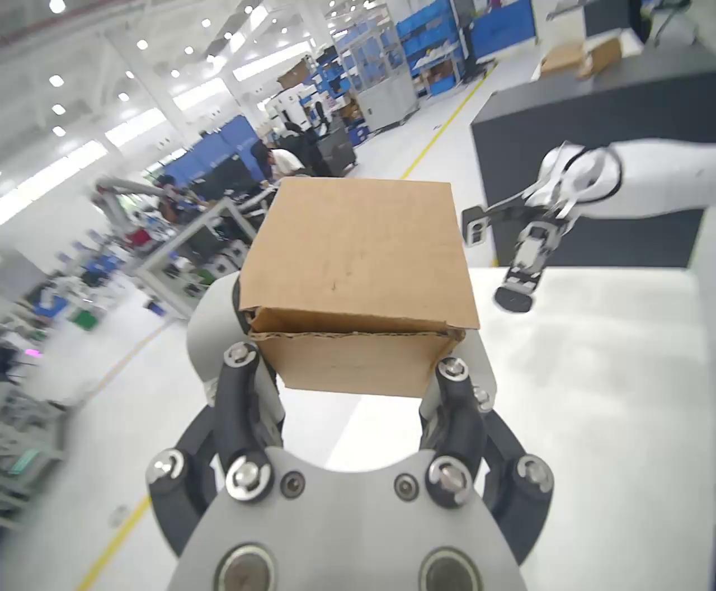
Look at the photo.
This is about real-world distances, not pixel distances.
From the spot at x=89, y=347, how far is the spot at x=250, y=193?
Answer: I get 4.29 meters.
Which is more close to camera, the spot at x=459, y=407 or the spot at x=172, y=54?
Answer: The spot at x=459, y=407.
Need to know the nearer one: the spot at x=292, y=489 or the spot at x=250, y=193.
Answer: The spot at x=292, y=489 sits closer.
